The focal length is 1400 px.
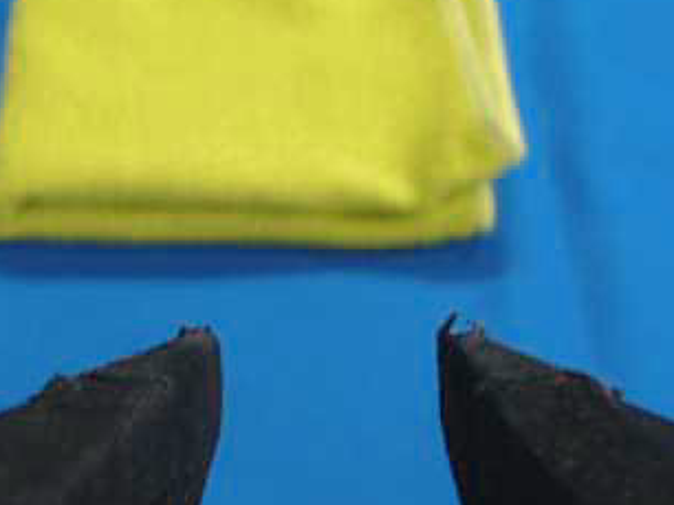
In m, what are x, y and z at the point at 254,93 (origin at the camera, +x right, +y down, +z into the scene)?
(-0.025, -0.048, 0.428)

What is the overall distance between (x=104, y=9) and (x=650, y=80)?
17.7 cm

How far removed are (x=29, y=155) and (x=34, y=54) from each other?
0.165 feet

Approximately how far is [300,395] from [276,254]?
52 mm

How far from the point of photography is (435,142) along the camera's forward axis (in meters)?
0.407

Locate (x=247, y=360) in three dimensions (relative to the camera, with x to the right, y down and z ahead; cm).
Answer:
(-2.3, 2.8, 35.9)

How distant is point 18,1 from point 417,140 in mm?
136

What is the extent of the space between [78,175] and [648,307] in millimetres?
161

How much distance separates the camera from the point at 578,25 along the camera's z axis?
478mm

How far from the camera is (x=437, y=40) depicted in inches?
17.40

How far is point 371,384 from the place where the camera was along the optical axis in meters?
0.356

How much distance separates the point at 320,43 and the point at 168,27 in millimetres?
48

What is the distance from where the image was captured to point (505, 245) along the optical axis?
15.65 inches

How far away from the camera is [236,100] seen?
42.5 cm

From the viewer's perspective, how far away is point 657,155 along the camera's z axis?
43.3cm

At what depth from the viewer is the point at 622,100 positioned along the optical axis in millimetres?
452

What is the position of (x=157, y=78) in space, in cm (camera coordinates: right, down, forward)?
(-5.5, -5.3, 42.8)

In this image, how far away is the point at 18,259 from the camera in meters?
0.380
